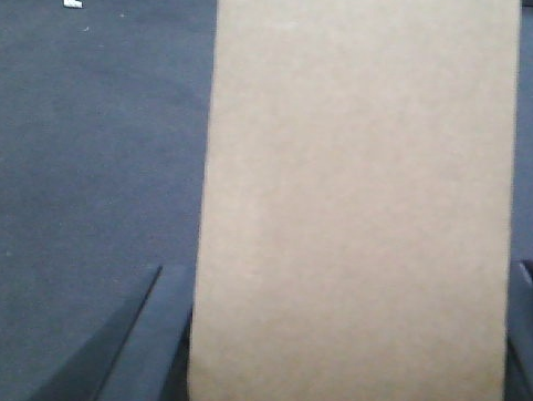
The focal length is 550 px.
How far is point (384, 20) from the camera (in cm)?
8.5
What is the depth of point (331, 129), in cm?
8.5
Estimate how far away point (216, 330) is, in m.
0.084
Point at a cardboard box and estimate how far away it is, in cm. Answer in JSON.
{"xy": [362, 124], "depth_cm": 8.5}
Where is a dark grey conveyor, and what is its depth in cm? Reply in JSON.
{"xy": [92, 124], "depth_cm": 68.4}
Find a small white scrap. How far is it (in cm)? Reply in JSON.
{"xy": [74, 2], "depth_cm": 100.1}
